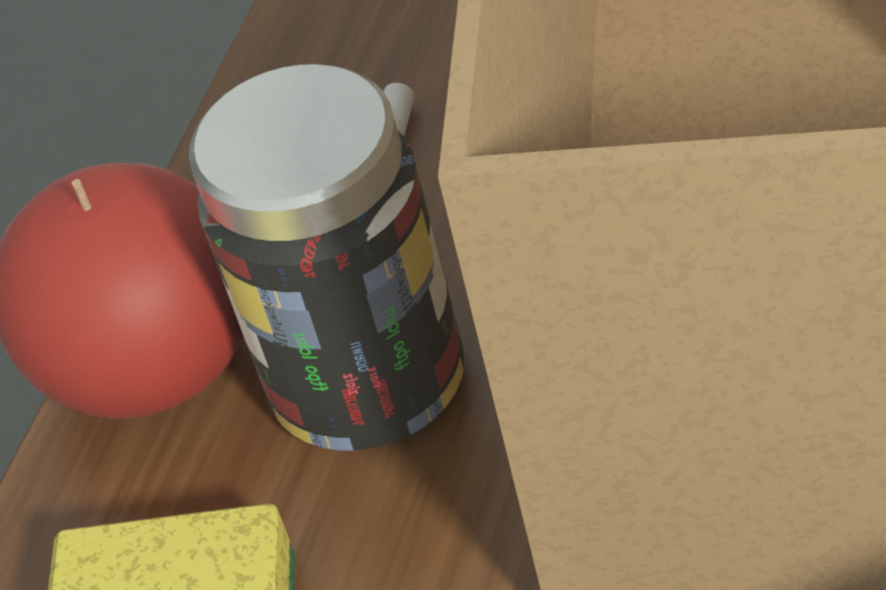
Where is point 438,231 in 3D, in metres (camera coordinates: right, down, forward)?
(-0.001, -0.020, 0.660)

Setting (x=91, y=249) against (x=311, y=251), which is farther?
(x=91, y=249)

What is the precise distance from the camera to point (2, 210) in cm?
205.5

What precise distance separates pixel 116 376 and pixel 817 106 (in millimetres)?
241

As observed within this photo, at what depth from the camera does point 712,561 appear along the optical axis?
52.5 centimetres

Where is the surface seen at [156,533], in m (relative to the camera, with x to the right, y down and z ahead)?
(-0.078, 0.065, 0.567)

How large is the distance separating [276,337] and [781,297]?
168 millimetres

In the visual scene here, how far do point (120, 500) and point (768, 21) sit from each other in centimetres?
26.8

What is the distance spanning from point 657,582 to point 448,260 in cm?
15.4

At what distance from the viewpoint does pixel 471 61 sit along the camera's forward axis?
45.2 centimetres

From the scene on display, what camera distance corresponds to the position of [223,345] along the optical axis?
601 mm

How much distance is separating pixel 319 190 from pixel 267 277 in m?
0.032

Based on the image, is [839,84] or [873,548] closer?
[873,548]

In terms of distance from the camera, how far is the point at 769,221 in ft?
1.418

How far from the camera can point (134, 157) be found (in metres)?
2.074

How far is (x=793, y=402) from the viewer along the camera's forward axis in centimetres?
47.6

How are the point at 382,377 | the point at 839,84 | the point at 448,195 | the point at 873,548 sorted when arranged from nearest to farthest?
the point at 448,195, the point at 873,548, the point at 382,377, the point at 839,84

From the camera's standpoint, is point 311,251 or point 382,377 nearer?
point 311,251

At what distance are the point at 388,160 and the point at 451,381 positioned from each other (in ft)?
0.289

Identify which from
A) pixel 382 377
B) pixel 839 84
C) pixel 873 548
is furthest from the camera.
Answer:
pixel 839 84

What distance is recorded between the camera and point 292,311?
554 millimetres

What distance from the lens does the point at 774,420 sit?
0.481 metres

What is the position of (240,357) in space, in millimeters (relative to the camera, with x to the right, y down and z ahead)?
(-62, 19, 638)
